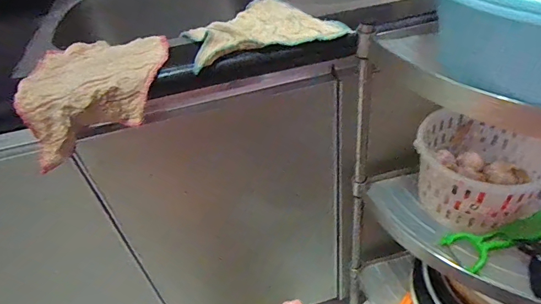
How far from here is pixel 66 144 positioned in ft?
1.482

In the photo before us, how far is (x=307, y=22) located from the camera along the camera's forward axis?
1.577ft

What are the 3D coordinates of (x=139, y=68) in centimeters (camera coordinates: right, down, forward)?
(-15.3, -9.8, 44.9)

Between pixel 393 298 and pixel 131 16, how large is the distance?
2.577 feet

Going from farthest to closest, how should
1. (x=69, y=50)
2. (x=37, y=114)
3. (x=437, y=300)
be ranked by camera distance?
1. (x=437, y=300)
2. (x=69, y=50)
3. (x=37, y=114)

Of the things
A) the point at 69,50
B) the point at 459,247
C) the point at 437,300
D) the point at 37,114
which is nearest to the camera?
the point at 37,114

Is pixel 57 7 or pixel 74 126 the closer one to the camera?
pixel 74 126

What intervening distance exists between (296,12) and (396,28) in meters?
0.136

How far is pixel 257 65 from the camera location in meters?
0.477

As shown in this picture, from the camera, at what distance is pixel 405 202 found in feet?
2.015

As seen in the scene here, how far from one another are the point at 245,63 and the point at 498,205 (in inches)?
14.51

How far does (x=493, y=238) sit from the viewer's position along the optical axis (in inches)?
19.96

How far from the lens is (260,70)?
48.3 cm

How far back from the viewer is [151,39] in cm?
50.8

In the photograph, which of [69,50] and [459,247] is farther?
[459,247]

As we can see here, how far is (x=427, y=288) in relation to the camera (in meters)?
0.634

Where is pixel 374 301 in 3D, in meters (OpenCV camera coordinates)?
(0.212, 0.305, 0.771)

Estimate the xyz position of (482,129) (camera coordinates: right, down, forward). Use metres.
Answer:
(0.336, -0.035, 0.593)

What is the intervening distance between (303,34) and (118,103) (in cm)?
23.9

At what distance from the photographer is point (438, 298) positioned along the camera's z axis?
2.053 feet

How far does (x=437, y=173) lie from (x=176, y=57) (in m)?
0.382

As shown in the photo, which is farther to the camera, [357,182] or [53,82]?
[357,182]

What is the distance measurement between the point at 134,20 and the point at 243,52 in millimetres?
443
